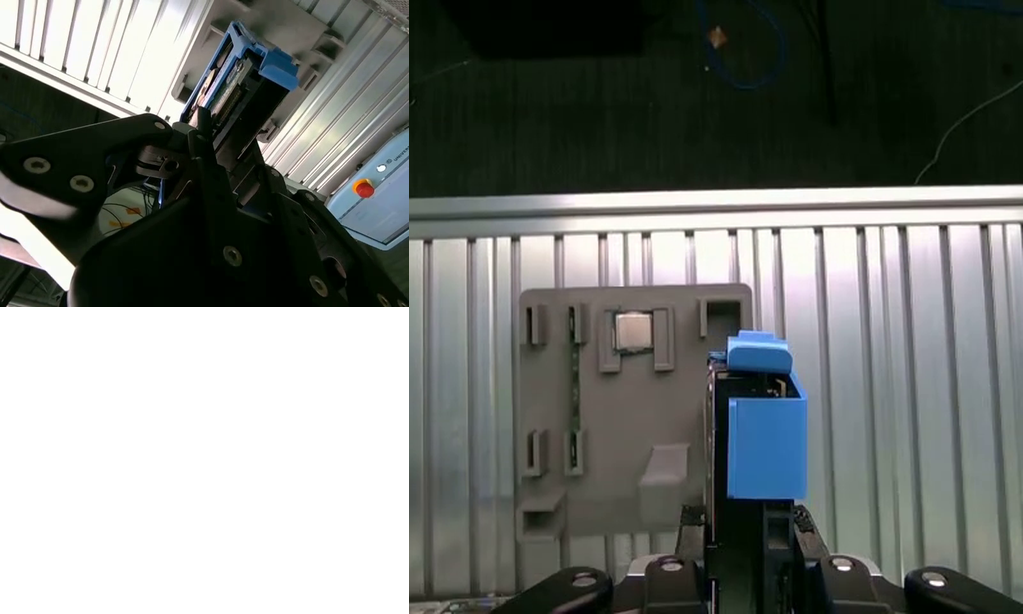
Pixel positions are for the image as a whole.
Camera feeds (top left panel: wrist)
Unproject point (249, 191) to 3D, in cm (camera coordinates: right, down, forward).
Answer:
(2.3, 1.9, 12.7)

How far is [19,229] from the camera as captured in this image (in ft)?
0.227

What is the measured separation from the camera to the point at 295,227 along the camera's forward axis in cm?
8.6

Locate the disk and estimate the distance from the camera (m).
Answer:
(249, 84), 0.130 m

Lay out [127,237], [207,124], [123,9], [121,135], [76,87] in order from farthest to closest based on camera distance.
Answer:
1. [76,87]
2. [123,9]
3. [207,124]
4. [121,135]
5. [127,237]

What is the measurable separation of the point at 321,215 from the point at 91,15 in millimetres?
435

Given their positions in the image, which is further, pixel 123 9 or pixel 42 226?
pixel 123 9

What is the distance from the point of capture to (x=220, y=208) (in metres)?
0.080

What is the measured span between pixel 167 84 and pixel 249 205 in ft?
1.200

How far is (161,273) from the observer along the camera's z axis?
0.061 m

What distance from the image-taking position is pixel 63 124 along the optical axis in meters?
1.428

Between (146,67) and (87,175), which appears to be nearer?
(87,175)

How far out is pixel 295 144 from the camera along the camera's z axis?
496 millimetres

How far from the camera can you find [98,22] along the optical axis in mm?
396

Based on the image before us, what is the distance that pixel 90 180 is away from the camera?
0.236 feet

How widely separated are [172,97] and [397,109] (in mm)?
405

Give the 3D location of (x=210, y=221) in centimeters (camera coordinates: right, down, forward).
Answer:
(0.2, 2.0, 7.3)

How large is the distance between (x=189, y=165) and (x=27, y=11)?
1.500 feet
